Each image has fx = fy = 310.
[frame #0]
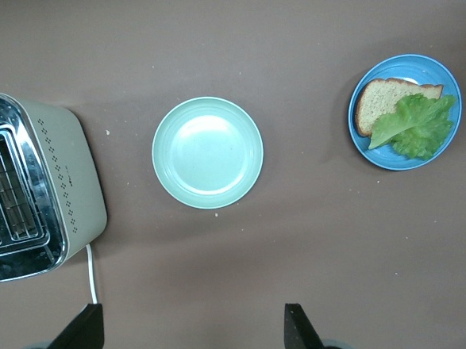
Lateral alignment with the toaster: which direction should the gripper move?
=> left
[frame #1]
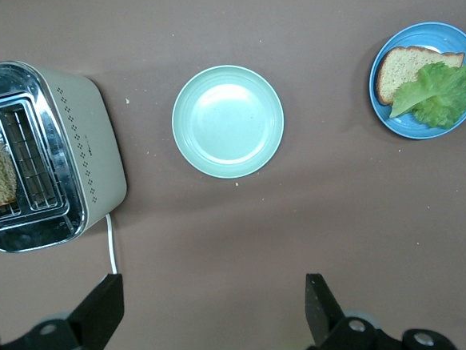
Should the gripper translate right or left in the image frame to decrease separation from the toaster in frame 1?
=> left
